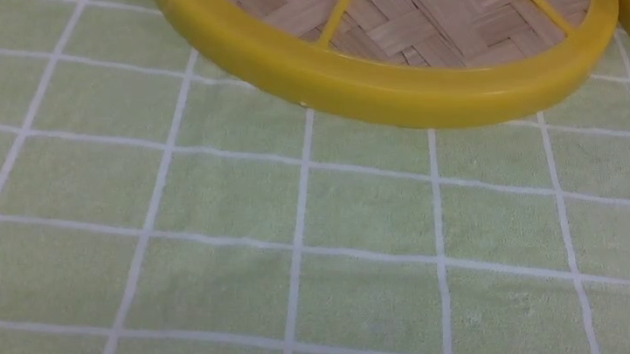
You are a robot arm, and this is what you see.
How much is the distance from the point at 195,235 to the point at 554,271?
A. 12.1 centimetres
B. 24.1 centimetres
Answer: A
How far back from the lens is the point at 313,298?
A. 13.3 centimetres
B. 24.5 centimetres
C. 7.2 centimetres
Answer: B
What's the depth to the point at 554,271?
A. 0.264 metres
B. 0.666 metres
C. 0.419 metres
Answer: A
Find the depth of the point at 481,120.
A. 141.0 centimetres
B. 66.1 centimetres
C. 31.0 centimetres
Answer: C
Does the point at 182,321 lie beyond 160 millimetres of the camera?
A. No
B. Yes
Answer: B
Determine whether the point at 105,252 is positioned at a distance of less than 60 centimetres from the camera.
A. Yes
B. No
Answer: A
